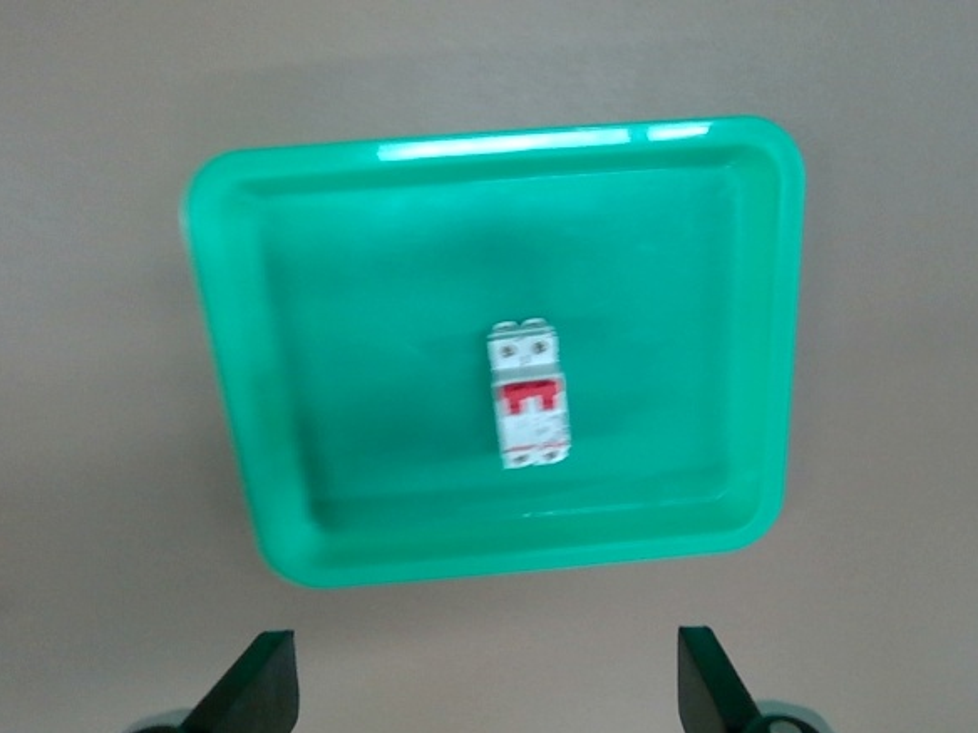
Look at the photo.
- With 8cm more along my pointing direction, would I still be short of the circuit breaker at 530,397? (Y/N)
- Y
- To aim at the circuit breaker at 530,397, where should the TCP go, across and up or down? (in cm)
- Right: 1cm and up: 4cm
- To grab the green tray at 260,335, do I steer left or right?
- Left
- Along the gripper's forward direction, how far do the fingertips have left to the green tray at 260,335? (in cm)
- 23cm
